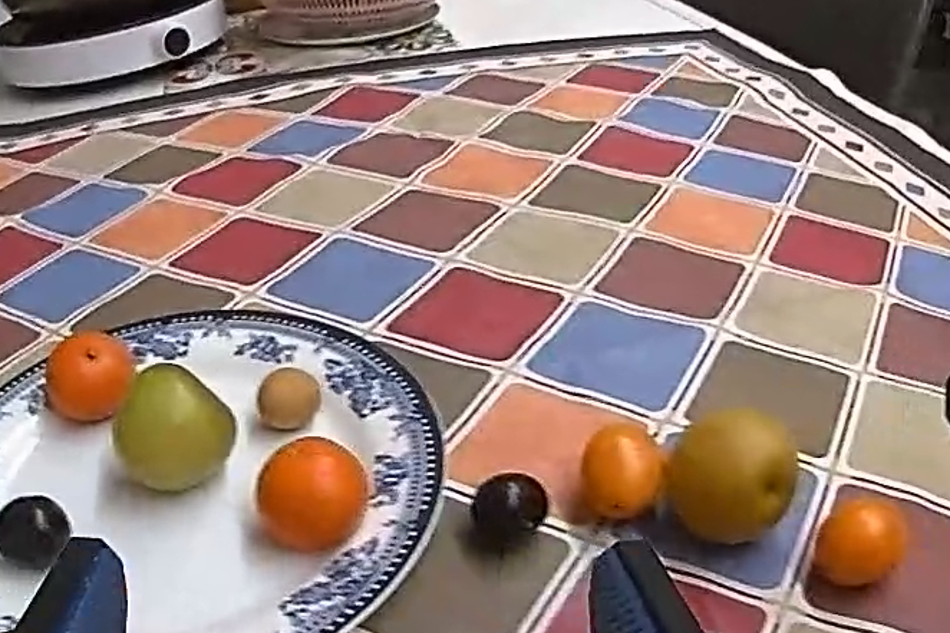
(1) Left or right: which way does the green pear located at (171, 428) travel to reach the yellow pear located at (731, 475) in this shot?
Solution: Right.
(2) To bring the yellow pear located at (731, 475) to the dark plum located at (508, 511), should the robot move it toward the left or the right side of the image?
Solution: Left.
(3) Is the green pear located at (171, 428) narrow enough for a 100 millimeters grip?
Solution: Yes.
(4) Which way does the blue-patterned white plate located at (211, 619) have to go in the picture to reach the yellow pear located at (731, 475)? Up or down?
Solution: Up.
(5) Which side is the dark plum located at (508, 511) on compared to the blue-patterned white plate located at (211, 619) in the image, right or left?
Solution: Right.
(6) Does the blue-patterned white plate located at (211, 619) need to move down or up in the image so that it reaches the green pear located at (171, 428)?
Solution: Up.
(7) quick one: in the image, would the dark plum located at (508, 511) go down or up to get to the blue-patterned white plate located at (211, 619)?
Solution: Down.
